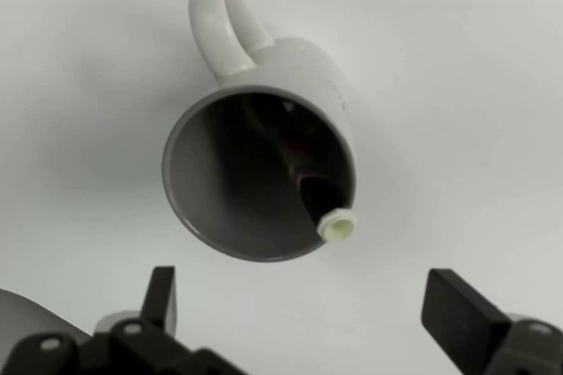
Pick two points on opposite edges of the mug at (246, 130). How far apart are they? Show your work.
Real size ≈ 7.0 cm
Edges: (172, 130), (347, 130)
Size in the image = 347 − 172 = 175 px
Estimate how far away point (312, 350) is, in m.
0.438
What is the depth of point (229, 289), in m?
0.418
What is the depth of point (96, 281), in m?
0.452
